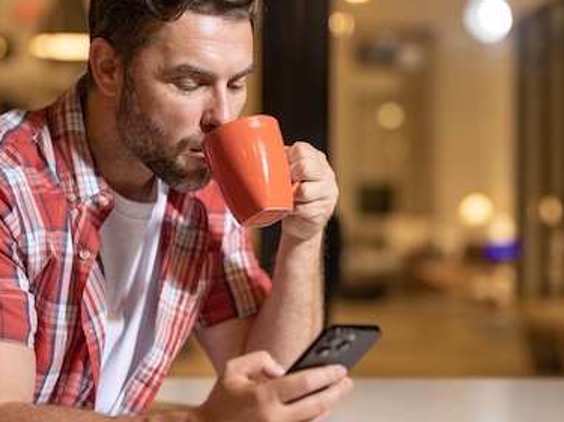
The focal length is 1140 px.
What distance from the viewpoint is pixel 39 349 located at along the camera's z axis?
1.11 metres

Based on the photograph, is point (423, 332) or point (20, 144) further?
point (423, 332)

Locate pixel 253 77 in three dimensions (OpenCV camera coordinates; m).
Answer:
(-0.10, -0.46, 3.87)

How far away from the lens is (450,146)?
3626mm

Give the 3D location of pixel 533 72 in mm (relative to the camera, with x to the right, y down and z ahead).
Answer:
(834, -460, 3799)

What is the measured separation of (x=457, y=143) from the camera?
11.9 ft

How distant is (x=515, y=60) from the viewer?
3608 millimetres

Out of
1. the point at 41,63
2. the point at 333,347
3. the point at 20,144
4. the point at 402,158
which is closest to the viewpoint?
the point at 333,347

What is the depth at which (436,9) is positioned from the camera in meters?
3.39

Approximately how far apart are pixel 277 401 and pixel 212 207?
522 millimetres

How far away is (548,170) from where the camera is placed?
4.01m

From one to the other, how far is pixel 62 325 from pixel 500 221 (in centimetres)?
276

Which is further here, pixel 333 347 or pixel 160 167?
pixel 160 167

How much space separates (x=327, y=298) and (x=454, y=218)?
1107 millimetres

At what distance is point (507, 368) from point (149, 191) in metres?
2.76

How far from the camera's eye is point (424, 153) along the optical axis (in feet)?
12.0

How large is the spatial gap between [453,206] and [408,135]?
0.27 meters

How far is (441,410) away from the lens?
1.30 metres

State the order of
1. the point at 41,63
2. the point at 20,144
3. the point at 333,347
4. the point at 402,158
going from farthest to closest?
1. the point at 41,63
2. the point at 402,158
3. the point at 20,144
4. the point at 333,347

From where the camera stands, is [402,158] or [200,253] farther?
[402,158]

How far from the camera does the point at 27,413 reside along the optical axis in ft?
2.98

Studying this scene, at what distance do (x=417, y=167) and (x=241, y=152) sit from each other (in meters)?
2.67

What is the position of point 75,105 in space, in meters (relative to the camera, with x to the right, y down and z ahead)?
(-0.22, -0.11, 1.20)
